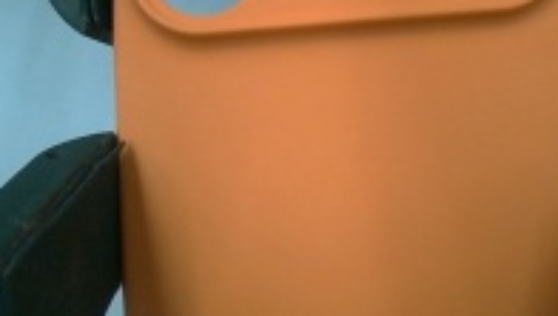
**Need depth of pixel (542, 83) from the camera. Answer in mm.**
I'd estimate 83 millimeters.

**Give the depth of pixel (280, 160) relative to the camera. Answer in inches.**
3.3 inches from the camera.

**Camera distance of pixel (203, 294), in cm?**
8.5 centimeters or so.

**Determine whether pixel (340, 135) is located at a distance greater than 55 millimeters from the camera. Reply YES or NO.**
YES

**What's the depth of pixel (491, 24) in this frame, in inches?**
3.3 inches or so.

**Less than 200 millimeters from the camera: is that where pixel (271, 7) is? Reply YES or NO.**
YES

